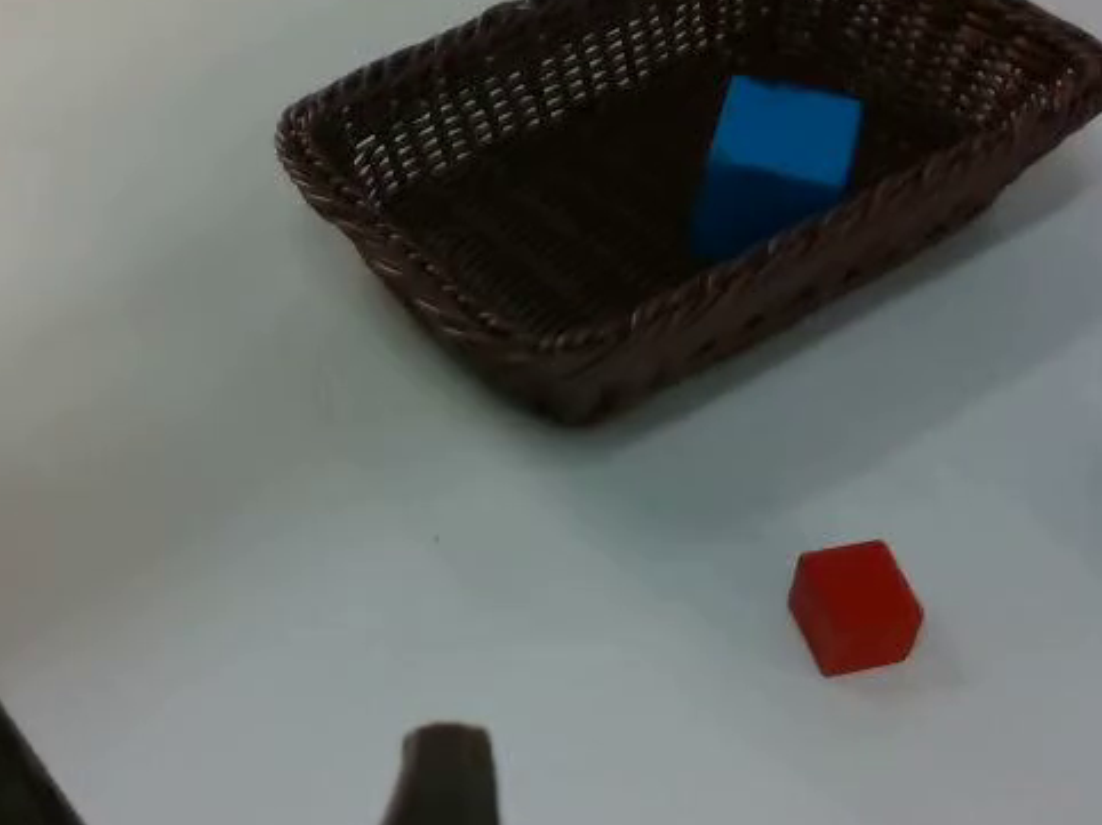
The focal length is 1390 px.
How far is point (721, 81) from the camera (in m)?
0.64
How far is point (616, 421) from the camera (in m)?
0.52
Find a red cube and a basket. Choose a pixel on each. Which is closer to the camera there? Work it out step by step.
Red cube: pixel (853, 604), depth ≈ 43.2 cm
Basket: pixel (408, 268), depth ≈ 49.4 cm
Compare the depths: 43.2 < 49.4
Closer to the camera: red cube
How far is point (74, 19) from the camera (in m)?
0.73
